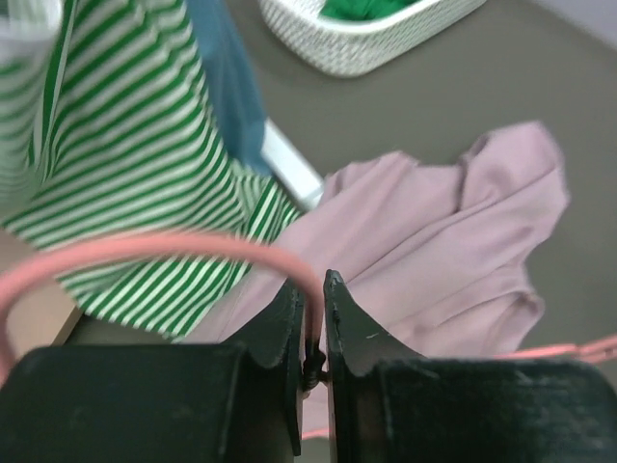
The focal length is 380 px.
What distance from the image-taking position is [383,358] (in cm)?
7.1

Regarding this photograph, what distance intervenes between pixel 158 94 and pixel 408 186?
24.1 cm

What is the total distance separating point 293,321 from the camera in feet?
0.32

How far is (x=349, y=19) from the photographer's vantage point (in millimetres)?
501

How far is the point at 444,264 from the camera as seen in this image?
324 mm

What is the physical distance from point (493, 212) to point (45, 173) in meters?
0.35

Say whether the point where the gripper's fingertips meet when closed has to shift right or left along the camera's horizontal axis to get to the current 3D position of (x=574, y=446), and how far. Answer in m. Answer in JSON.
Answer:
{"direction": "right", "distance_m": 0.019}

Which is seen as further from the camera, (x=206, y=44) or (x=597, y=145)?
(x=597, y=145)

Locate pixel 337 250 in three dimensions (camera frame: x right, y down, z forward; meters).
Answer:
(0.022, 0.016, 0.334)

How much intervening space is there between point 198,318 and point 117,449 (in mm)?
290

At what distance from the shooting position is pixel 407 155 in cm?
42.2

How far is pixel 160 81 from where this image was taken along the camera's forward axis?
201 millimetres

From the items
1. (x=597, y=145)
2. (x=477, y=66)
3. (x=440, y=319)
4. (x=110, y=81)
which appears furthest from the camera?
(x=477, y=66)

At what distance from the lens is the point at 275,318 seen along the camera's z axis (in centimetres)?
9.5

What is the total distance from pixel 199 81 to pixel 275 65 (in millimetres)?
307

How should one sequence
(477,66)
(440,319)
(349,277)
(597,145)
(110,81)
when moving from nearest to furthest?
(110,81)
(440,319)
(349,277)
(597,145)
(477,66)

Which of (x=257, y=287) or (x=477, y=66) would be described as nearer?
(x=257, y=287)

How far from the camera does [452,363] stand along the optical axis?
3.3 centimetres

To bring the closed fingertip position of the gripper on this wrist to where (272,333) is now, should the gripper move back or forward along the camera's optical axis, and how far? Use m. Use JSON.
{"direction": "back", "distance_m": 0.064}

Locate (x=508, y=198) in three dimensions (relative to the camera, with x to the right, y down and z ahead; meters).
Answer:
(0.177, -0.031, 0.340)

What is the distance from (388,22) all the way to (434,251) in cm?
24.9

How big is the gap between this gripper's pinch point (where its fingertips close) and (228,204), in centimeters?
14.9

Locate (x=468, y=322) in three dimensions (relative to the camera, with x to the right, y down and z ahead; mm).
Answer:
(135, 79, 328)

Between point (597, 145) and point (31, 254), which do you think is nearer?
point (31, 254)

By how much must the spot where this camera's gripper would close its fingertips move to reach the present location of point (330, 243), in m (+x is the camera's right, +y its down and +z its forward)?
(0.014, -0.009, 0.185)

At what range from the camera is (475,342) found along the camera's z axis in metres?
0.33

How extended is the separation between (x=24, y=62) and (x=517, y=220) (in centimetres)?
35.4
